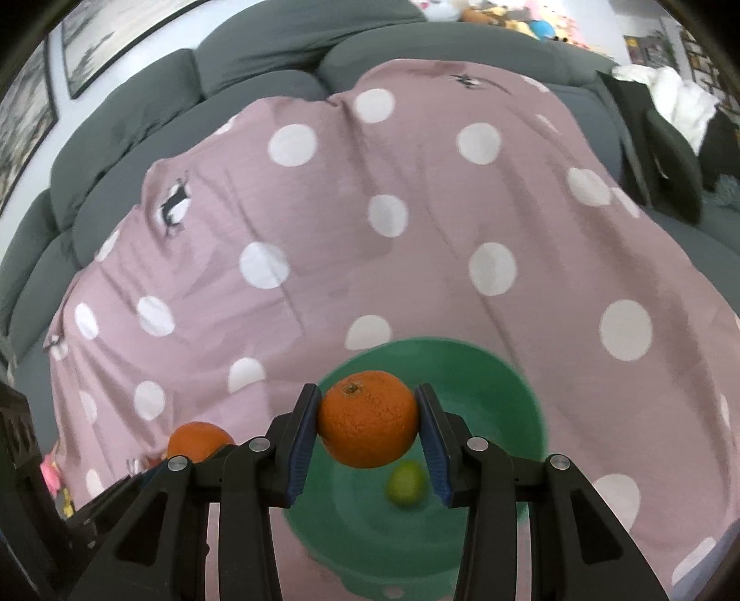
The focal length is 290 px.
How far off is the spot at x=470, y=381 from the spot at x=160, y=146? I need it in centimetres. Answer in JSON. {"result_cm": 71.2}
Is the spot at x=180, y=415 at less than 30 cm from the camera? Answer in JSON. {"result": false}
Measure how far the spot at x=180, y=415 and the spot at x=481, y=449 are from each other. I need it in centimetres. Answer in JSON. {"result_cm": 46.2}
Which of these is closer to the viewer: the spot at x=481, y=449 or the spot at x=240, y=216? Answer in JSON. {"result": "spot at x=481, y=449"}
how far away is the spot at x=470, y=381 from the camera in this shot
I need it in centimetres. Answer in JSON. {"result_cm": 25.2}
